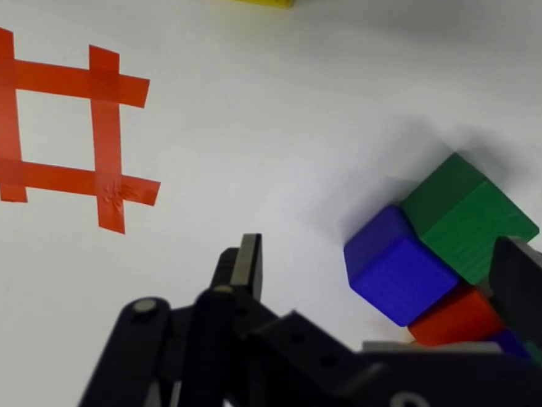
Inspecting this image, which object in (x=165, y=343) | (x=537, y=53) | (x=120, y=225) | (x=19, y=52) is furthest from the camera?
(x=120, y=225)

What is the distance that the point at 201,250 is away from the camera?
0.309 metres

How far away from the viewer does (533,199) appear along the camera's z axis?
0.276 metres

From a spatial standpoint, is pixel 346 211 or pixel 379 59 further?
pixel 346 211

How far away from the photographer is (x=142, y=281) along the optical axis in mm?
323

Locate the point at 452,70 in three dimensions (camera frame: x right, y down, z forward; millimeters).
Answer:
(110, -81, 249)

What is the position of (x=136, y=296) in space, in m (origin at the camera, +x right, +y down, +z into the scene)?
(-0.102, 0.071, 0.328)

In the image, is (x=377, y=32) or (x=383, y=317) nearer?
(x=377, y=32)

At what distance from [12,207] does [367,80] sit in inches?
10.16

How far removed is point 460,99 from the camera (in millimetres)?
255

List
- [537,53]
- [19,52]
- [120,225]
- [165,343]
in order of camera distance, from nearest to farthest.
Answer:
[165,343], [537,53], [19,52], [120,225]

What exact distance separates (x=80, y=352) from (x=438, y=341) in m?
0.278

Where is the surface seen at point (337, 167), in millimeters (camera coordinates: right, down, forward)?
(44, -24, 277)

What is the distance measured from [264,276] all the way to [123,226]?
0.352 ft

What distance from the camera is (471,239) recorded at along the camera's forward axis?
0.774 ft

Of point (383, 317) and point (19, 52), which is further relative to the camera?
point (383, 317)

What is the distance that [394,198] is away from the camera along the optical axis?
0.283 meters

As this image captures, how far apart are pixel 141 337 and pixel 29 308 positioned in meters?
0.294

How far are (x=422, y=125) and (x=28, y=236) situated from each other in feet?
0.938

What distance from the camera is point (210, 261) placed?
12.29 inches

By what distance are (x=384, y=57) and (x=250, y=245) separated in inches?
6.37

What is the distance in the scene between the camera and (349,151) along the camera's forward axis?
27.3 cm

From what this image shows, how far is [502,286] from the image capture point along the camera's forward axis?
0.491 feet
